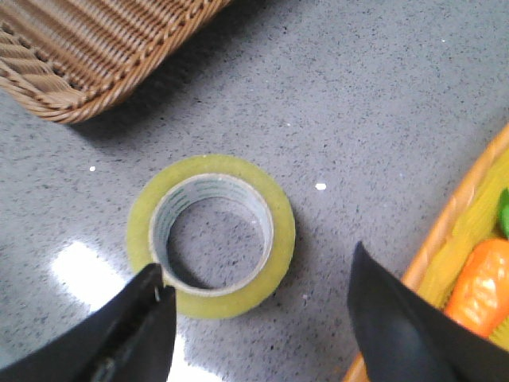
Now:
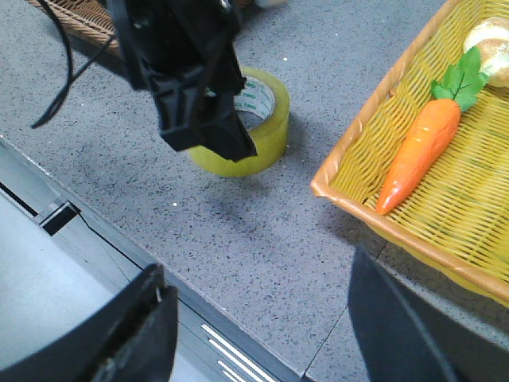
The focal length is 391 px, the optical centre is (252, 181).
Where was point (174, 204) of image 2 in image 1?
hidden
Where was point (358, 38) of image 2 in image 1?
[401, 72]
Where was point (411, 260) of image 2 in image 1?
out of view
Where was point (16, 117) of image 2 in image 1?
out of view
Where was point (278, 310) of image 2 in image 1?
out of view
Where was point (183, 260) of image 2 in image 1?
out of view
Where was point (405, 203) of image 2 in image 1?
out of view
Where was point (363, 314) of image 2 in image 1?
on the gripper
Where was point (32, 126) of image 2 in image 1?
out of view
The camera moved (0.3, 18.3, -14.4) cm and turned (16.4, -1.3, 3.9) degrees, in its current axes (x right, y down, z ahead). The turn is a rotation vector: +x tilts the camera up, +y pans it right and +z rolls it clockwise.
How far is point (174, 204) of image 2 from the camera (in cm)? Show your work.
Match in image 1: hidden, so can't triangulate
Depth by eye: about 37.1 cm
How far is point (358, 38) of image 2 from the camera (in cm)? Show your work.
Match in image 1: (401, 72)
Lens distortion: small
With the camera's turn undone = (401, 72) rotated by (-16.4, 1.3, -3.9) degrees = (401, 176)
Shift in y = 176 - 38 = 138 px
Pixels from centre = 176 - 181 = -5 px
Depth = (focal length * move down - pixels from centre * move ahead) / shift = (391 * 18.3 - (-5) * (-14.4)) / 138 = (7155.3 - 72) / 138 = 7083.3 / 138 = 51.3 cm
